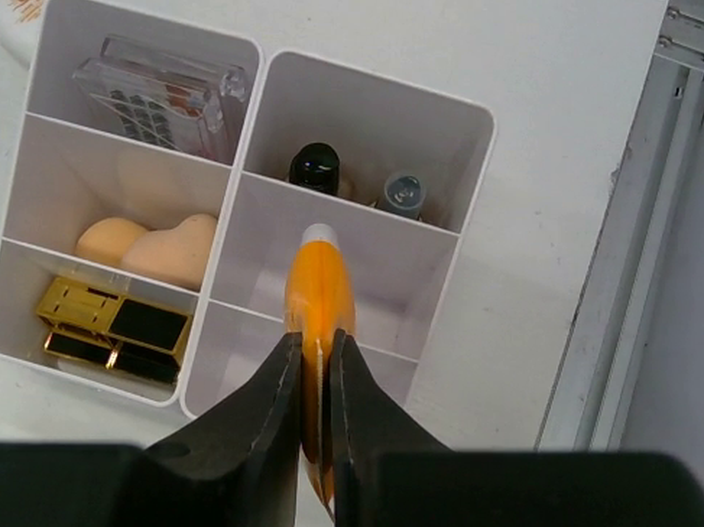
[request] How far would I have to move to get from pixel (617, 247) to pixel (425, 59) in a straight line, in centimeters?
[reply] 18.2cm
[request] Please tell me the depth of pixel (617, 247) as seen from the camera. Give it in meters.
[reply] 0.377m
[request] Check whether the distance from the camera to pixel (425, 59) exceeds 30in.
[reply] no
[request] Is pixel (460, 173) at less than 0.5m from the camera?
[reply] yes
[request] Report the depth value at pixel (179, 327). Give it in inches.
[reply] 10.8in
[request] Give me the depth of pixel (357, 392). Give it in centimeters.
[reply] 10.3cm
